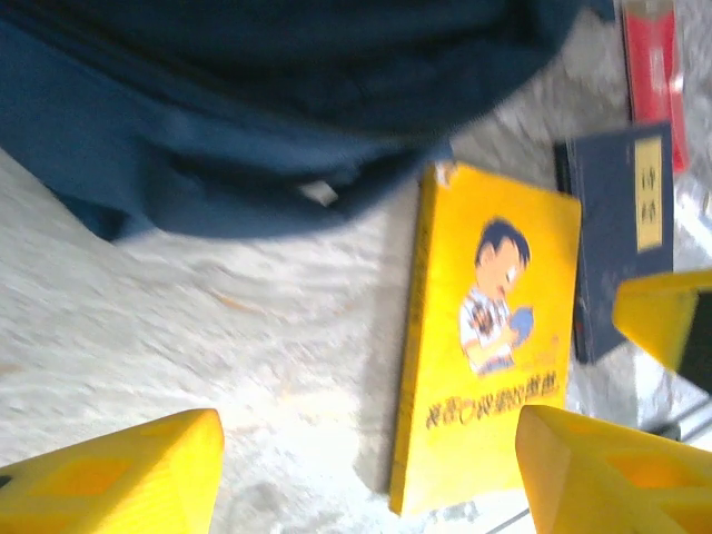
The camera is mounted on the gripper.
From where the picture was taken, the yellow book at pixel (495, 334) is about 0.288 m away.
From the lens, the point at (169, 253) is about 0.189 m away.
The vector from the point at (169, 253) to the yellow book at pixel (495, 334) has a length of 0.204 m.
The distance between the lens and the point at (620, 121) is 0.381 m.
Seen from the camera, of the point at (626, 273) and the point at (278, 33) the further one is the point at (626, 273).
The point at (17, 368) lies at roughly 0.163 m from the camera.
